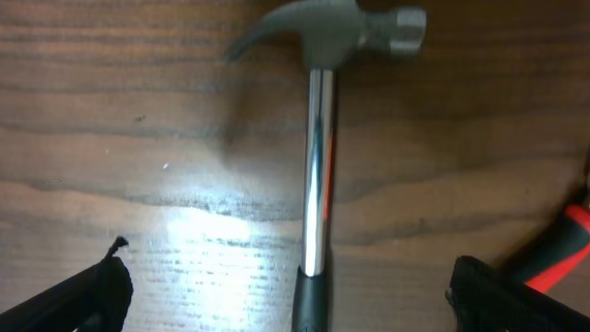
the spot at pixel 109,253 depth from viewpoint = 15.2 centimetres
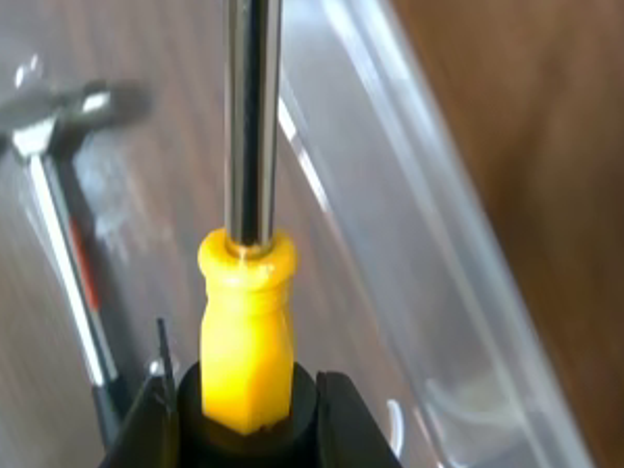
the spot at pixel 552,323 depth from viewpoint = 27.7 centimetres
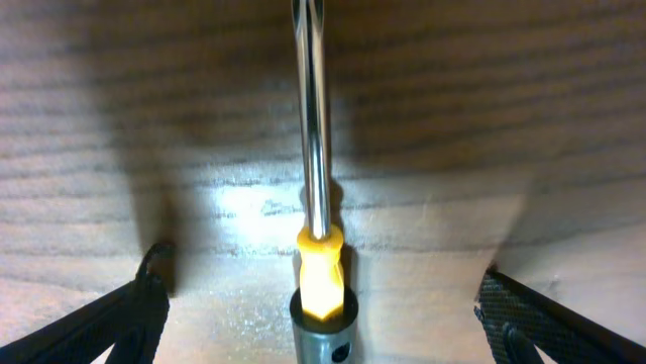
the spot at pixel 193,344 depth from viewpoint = 11.5 centimetres
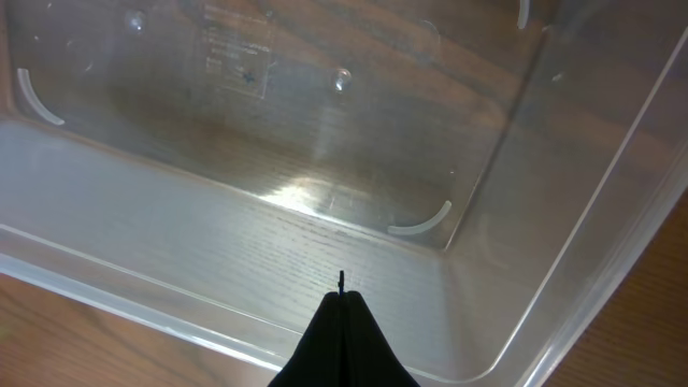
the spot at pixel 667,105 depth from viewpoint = 16.0 centimetres
